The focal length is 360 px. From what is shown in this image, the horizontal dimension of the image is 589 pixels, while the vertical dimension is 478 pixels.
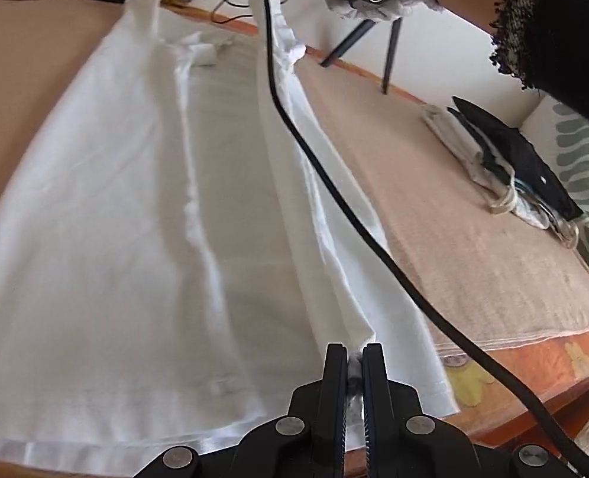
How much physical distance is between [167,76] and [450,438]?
305 mm

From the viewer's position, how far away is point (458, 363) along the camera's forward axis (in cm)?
19.4

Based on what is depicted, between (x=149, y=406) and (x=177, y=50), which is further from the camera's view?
(x=177, y=50)

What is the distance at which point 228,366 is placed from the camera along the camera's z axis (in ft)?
0.419

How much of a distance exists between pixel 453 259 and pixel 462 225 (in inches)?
2.75

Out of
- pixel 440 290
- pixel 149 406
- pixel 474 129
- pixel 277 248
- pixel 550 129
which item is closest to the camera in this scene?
pixel 149 406

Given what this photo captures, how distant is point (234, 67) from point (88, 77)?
0.161 metres

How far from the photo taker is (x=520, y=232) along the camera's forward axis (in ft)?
1.323

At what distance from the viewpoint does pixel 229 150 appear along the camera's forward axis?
229 millimetres

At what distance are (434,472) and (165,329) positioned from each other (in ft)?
0.340

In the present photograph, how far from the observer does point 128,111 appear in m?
0.215

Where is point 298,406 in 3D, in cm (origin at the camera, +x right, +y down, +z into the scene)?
(0.0, 4.3, 8.8)

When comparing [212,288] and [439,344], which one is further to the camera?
[439,344]

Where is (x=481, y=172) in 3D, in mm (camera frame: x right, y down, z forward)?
(245, -92, 435)

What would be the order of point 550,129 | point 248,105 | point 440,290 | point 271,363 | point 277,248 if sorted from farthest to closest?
point 550,129
point 248,105
point 440,290
point 277,248
point 271,363

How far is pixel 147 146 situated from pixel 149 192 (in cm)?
4.2

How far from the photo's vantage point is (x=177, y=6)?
0.471 meters

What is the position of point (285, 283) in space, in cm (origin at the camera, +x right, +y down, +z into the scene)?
(-0.4, 2.0, 16.8)

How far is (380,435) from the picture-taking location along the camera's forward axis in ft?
0.247

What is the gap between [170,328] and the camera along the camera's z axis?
12.9cm

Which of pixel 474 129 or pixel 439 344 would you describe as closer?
pixel 439 344

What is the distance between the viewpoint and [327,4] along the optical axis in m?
0.231

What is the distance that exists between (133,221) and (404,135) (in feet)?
1.234
